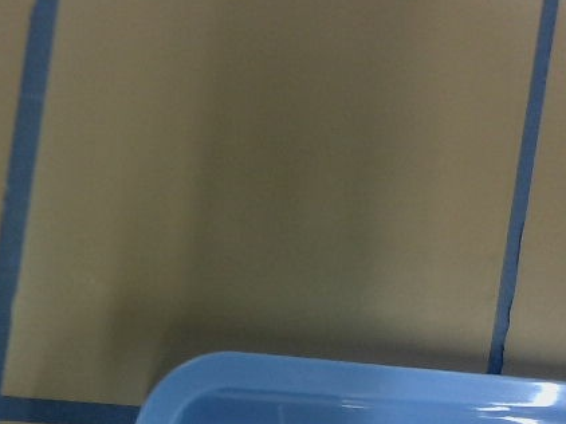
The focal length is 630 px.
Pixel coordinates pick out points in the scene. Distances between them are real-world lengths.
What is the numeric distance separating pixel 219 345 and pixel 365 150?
0.365 ft

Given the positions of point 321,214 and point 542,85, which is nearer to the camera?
point 321,214

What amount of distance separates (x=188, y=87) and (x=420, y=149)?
11.5 centimetres

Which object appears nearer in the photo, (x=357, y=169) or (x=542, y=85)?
(x=357, y=169)

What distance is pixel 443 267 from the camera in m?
0.315

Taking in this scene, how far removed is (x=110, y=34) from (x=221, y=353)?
135 millimetres

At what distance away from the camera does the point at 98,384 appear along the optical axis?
25.5 cm

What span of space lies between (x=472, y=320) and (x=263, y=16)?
0.591 feet

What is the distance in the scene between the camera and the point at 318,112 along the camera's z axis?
285mm

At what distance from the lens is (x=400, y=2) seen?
0.971 feet

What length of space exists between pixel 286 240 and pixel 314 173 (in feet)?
0.108

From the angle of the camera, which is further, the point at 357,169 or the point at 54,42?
the point at 357,169

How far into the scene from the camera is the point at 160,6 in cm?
25.7

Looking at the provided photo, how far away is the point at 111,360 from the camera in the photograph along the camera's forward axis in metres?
0.257

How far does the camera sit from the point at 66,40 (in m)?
0.244

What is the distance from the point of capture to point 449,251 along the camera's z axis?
31.5cm

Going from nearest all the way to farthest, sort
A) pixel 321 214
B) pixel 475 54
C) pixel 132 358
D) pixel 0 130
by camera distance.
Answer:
1. pixel 0 130
2. pixel 132 358
3. pixel 321 214
4. pixel 475 54

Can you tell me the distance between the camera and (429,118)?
306 mm

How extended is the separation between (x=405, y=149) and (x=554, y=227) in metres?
0.098

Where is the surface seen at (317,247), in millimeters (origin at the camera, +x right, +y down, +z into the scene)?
(15, 16, 289)

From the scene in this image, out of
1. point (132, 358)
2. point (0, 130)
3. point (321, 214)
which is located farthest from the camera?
point (321, 214)

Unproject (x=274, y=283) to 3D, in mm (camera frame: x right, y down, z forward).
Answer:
(-4, 32, 282)

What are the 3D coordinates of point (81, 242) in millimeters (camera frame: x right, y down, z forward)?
(-82, 12, 250)
